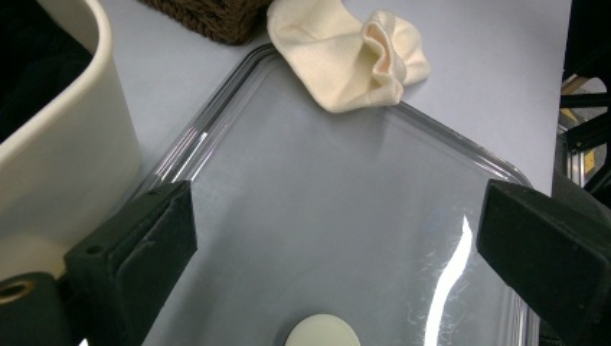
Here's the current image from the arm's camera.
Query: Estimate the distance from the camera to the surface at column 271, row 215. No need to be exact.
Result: roughly 151 mm
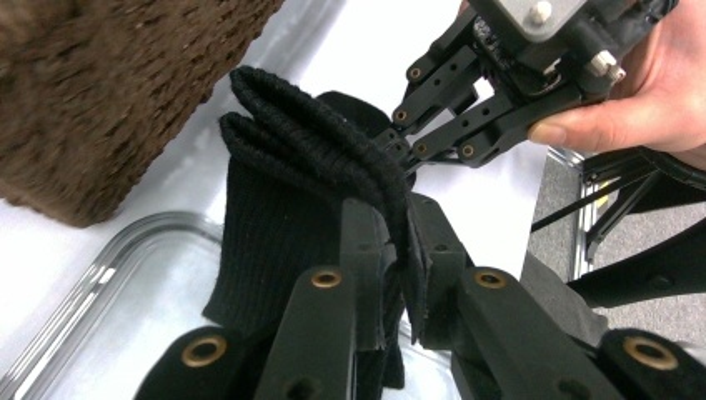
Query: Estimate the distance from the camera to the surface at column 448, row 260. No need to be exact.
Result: roughly 75 mm
